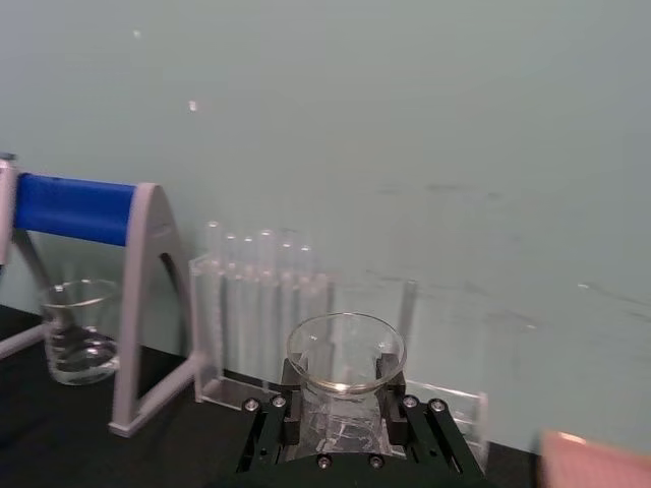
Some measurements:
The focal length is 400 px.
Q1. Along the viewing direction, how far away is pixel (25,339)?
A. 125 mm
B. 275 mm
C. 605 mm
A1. C.

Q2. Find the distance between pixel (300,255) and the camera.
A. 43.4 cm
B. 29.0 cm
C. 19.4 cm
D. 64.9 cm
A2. A.

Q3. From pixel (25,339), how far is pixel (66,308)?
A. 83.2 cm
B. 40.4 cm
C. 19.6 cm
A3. C.

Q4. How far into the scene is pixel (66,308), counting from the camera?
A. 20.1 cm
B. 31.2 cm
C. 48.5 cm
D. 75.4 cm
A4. C.

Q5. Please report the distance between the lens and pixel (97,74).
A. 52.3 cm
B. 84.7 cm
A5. A.

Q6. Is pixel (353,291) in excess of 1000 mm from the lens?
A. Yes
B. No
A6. B.

